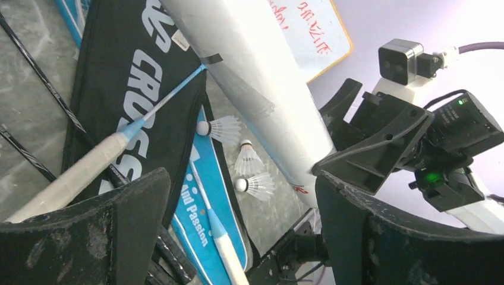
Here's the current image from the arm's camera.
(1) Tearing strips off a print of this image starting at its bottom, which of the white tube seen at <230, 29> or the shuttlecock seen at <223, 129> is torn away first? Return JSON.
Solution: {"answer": "the shuttlecock"}
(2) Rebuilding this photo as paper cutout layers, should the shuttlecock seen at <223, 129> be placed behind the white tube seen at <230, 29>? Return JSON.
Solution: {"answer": "yes"}
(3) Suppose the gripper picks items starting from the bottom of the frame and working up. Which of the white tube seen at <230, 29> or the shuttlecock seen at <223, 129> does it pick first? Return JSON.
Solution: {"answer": "the shuttlecock"}
